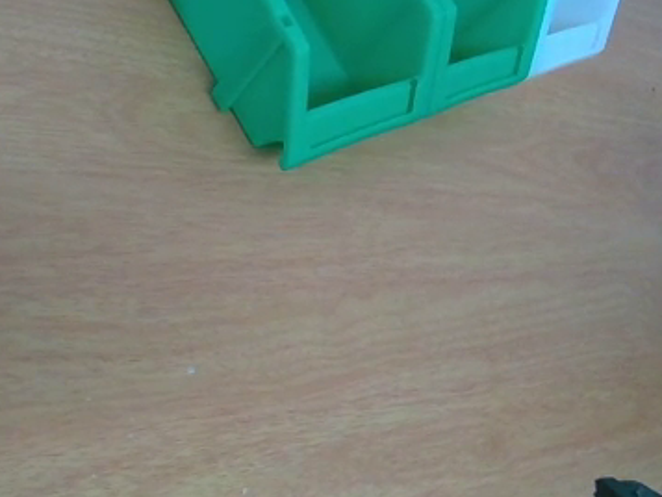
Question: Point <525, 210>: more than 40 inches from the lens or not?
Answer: Nope.

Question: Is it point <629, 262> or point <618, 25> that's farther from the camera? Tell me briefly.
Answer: Point <618, 25>.

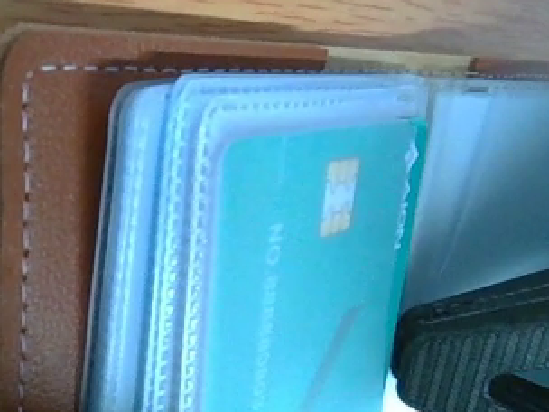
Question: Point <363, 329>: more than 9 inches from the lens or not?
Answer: Nope.

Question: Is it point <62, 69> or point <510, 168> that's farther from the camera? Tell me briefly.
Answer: Point <510, 168>.

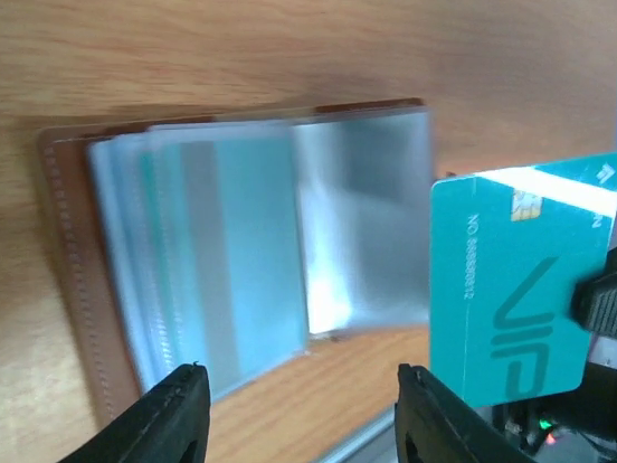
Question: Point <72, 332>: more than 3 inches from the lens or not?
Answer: Yep.

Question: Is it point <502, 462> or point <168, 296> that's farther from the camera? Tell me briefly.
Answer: Point <168, 296>.

